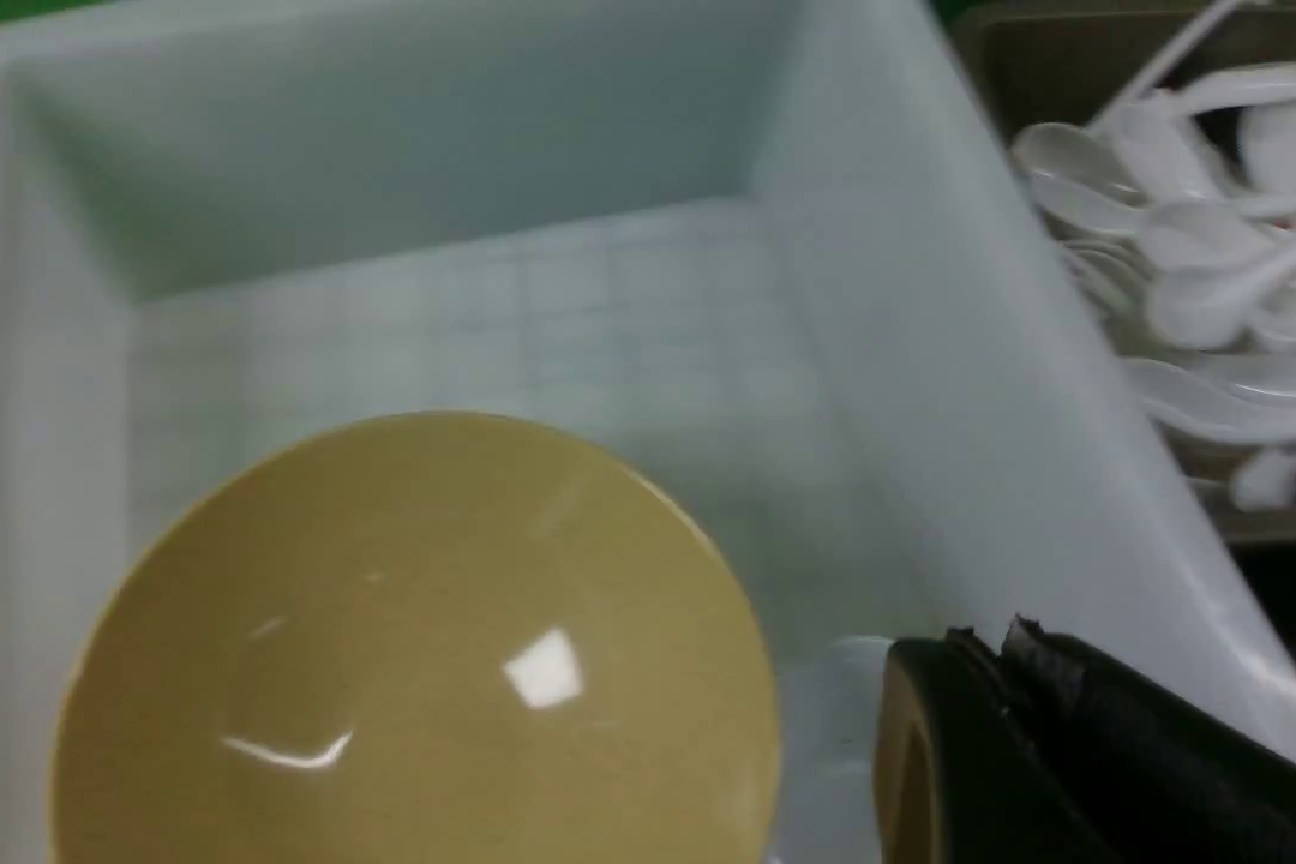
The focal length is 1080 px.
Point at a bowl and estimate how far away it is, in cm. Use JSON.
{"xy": [419, 648], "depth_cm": 41.9}
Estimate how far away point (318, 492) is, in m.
0.397
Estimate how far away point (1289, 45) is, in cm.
58.4
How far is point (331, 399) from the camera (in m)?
0.540
